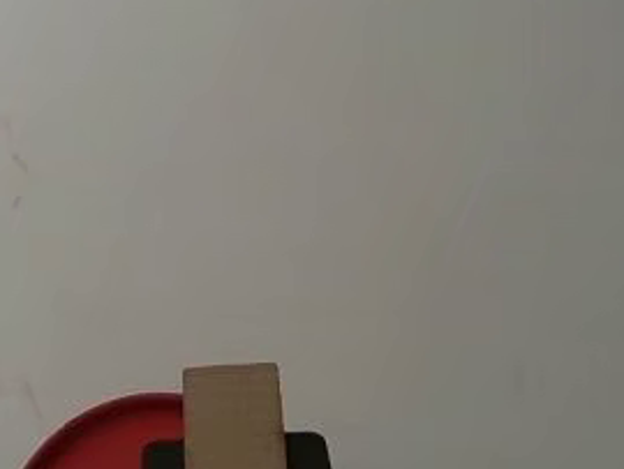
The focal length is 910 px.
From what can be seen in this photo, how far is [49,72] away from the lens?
0.271 meters

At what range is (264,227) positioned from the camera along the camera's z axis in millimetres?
245

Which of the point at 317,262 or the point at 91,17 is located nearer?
the point at 317,262

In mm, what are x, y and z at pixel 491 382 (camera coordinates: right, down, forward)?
(42, 35, 222)

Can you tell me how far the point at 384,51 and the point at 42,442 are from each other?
0.493ft

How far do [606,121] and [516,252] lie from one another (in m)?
0.053

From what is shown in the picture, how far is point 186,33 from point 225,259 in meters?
0.082

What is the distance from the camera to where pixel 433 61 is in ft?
0.905

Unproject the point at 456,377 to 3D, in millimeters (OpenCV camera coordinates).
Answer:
(34, 34, 222)

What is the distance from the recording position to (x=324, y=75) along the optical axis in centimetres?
27.3

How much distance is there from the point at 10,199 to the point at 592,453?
162mm

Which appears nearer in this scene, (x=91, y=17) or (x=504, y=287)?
(x=504, y=287)

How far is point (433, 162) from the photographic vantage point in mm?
257

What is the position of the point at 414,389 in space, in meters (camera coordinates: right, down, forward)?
(0.024, 0.037, 0.220)

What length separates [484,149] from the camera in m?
0.260

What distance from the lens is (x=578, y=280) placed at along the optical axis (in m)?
0.238

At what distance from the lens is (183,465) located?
0.524 ft

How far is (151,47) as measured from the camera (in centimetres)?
27.7

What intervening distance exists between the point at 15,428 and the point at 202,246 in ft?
0.220

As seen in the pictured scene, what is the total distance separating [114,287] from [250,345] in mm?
39
